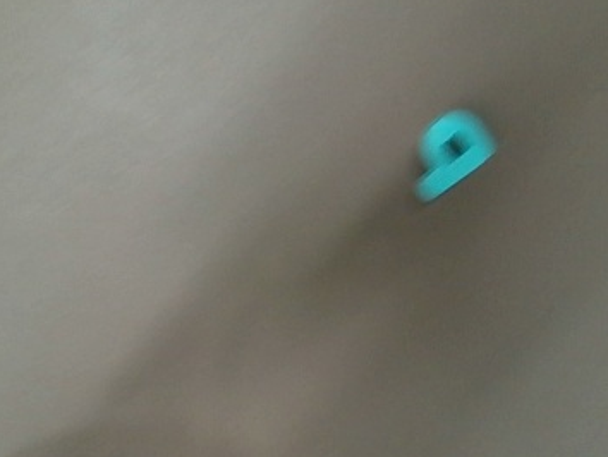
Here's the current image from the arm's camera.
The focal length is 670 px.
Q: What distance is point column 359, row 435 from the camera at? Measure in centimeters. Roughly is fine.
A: Roughly 30 centimeters
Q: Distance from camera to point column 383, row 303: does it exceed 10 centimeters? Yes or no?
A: Yes
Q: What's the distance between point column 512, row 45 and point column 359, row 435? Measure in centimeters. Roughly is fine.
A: Roughly 18 centimeters
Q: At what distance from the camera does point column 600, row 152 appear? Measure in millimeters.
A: Roughly 282 millimeters
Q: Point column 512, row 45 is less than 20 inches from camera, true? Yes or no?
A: Yes
